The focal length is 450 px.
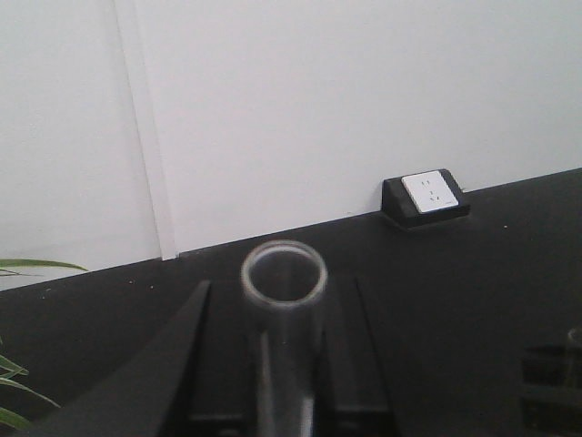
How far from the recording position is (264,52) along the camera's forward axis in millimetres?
714

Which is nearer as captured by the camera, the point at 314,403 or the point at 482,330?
the point at 314,403

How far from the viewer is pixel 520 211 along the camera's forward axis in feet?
2.896

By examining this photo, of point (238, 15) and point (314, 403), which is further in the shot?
point (238, 15)

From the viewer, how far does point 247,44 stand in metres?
0.699

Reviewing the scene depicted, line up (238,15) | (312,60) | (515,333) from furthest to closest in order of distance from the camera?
(312,60), (238,15), (515,333)

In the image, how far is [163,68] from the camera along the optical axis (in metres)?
0.670

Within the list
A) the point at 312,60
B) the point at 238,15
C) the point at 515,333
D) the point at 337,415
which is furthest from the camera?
the point at 312,60

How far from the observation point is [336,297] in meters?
0.103

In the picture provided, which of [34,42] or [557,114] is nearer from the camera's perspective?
[34,42]

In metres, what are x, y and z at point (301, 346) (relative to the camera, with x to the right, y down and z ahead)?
(0.004, 0.029, 0.089)

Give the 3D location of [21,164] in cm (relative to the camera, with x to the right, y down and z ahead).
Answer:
(-37.5, -4.9, 65.2)

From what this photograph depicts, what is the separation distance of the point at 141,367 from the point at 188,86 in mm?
657

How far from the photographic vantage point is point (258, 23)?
0.694 metres

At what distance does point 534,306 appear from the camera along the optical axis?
0.631m

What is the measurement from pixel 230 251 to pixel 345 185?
255mm

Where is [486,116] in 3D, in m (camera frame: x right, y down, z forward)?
(0.418, -0.165, 0.916)

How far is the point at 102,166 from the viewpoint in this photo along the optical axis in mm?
691

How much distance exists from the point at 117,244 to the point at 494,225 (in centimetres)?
67.6

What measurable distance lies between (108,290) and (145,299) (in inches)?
2.71

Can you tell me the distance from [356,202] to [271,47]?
34.3 centimetres

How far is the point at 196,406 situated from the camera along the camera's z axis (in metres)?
0.076
